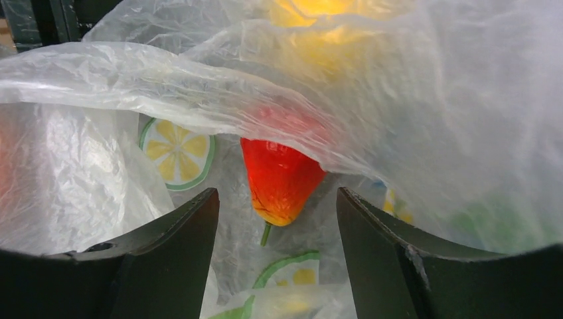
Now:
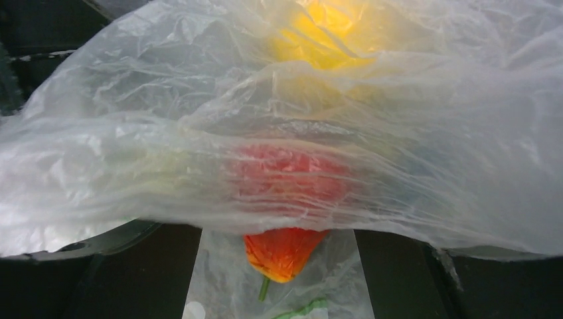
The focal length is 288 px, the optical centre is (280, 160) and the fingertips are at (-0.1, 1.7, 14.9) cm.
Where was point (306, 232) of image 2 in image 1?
[300, 177]
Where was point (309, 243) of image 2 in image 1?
[304, 189]
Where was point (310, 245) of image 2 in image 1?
[305, 192]
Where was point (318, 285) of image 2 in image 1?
[312, 234]
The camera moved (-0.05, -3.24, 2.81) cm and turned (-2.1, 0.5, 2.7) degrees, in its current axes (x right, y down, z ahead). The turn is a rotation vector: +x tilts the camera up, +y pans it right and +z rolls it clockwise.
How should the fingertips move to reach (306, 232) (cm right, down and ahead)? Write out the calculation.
Same point in image 1: (300, 177)
Lens distortion: small
With the camera's turn undone = (300, 177) rotated by (2.1, -0.5, -2.7) degrees = (298, 166)
Parallax in y = 166 - 232 = -66 px
Pixels from centre = 166 - 160 = 6 px
Depth = (focal length * move down - pixels from centre * move ahead) / parallax = (288 * (-3.24) - 6 * 2.81) / (-66) = (-933.12 - 16.86) / (-66) = -949.98 / (-66) = 14.4 cm
Right of the camera = (x - centre x) * depth / focal length = (306 - 280) * 14.4 / 288 = 1.3 cm
Down from the camera = (y - centre y) * depth / focal length = (232 - 160) * 14.4 / 288 = 3.6 cm
Offset = (right, down, depth) - fingertips = (1.3, 3.6, 14.4) - (-0.1, 1.7, 14.9) = (1.4, 1.9, -0.5) cm
Between the fingers? yes
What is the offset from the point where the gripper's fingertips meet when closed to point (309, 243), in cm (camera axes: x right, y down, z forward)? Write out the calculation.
Same point in image 1: (304, 189)
Lens distortion: small
With the camera's turn undone = (304, 189) rotated by (2.1, -0.5, -2.7) degrees = (302, 177)
Parallax in y = 177 - 243 = -66 px
Pixels from centre = 177 - 160 = 17 px
Depth = (focal length * move down - pixels from centre * move ahead) / parallax = (288 * (-3.24) - 17 * 2.81) / (-66) = (-933.12 - 47.77) / (-66) = -980.89 / (-66) = 14.9 cm
Right of the camera = (x - centre x) * depth / focal length = (309 - 280) * 14.9 / 288 = 1.5 cm
Down from the camera = (y - centre y) * depth / focal length = (243 - 160) * 14.9 / 288 = 4.3 cm
Offset = (right, down, depth) - fingertips = (1.5, 4.3, 14.9) - (-0.1, 1.7, 14.9) = (1.6, 2.6, 0.0) cm
Between the fingers? maybe
